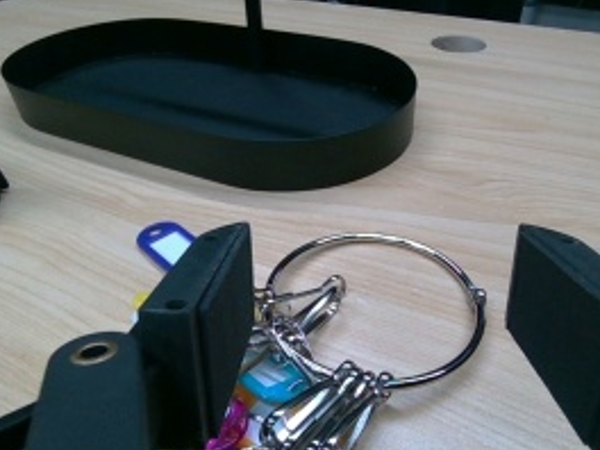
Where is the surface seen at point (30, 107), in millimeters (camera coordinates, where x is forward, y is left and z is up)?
(326, 168, 73)

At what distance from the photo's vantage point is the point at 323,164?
10.06 inches

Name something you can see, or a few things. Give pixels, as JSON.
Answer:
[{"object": "key ring", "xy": [396, 305]}]

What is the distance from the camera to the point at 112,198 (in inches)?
10.55

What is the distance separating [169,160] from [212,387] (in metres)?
0.225

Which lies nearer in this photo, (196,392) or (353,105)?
(196,392)

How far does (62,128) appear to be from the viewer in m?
0.320

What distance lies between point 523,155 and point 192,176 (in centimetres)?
19.1

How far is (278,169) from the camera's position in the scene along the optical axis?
0.256m

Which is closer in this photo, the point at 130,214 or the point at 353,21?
the point at 130,214

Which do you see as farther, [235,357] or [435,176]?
[435,176]

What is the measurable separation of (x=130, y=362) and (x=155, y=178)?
0.225 metres

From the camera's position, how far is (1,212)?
0.264 m

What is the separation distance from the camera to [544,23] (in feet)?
4.859

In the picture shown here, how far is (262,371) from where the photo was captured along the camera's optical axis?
16.1cm

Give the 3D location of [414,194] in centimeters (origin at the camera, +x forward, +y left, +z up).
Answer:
(25.6, -6.1, 1.6)

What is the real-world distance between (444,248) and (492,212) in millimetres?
40

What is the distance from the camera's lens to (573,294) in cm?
7.9
